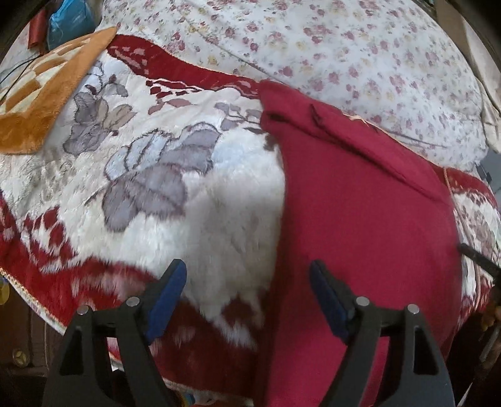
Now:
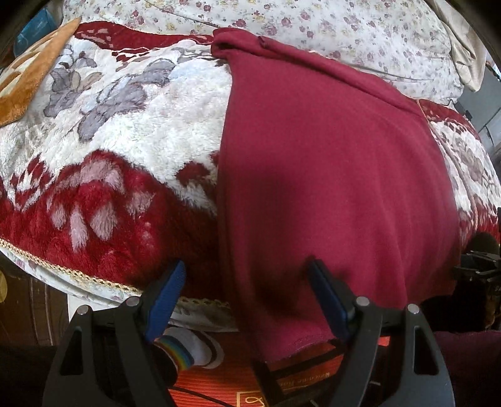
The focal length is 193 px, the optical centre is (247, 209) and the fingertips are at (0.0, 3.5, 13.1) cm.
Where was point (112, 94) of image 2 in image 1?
[143, 162]
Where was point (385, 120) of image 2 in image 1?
[417, 225]
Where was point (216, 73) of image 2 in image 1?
[267, 167]
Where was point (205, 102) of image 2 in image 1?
[255, 220]
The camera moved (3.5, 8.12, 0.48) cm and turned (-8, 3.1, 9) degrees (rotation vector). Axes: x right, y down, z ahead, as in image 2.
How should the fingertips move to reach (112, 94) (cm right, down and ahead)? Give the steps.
Same point in image 1: (143, 162)
Lens distortion: too large to triangulate
Depth by eye ≈ 14.7 cm
Right of the camera ≈ -15.3 cm
Down from the camera ≈ -13.0 cm
Offset = (right, down, depth) - fingertips = (-15.3, -13.0, 14.7) - (0.0, 3.5, 13.1) = (-15.3, -16.5, 1.6) cm
Between the fingers? no
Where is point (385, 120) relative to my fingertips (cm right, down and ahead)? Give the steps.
Same point in image 1: (417, 225)
Lens distortion: too large to triangulate
Depth by eye ≈ 18.7 cm
Right of the camera ≈ 18.3 cm
Down from the camera ≈ -11.9 cm
Offset = (right, down, depth) - fingertips = (18.3, -11.9, 18.7) - (0.0, 3.5, 13.1) = (18.3, -15.4, 5.6) cm
Between the fingers? no
